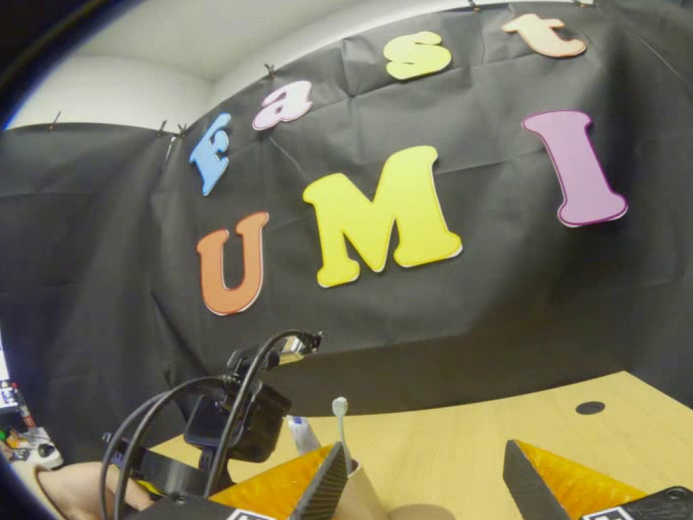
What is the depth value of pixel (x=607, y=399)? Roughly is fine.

Roughly 36 cm.

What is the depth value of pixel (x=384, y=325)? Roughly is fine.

Roughly 68 cm.

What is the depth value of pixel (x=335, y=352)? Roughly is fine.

Roughly 72 cm.

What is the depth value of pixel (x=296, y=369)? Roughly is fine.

Roughly 76 cm.

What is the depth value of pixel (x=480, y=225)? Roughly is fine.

Roughly 61 cm.

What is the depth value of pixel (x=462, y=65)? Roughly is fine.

Roughly 71 cm.

